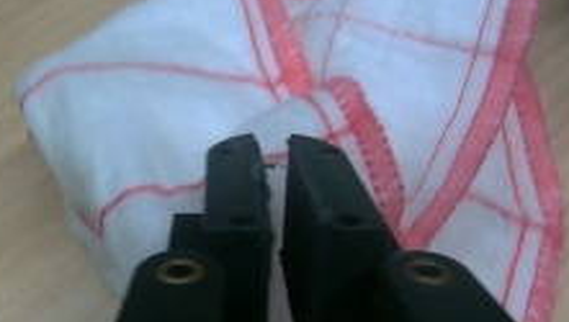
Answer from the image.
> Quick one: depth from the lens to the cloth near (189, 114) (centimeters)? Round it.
Looking through the camera, the cloth near (189, 114) is about 14 centimeters away.
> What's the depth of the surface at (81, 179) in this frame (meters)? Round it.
The distance from the camera to the surface at (81, 179) is 0.13 meters.
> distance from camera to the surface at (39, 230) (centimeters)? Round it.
From where the picture was taken, the surface at (39, 230) is about 17 centimeters away.
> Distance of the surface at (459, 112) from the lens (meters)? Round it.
Measured from the camera, the surface at (459, 112) is 0.13 meters away.
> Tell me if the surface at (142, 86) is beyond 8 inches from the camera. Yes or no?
No.
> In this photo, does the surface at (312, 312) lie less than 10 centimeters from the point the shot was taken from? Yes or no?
Yes.
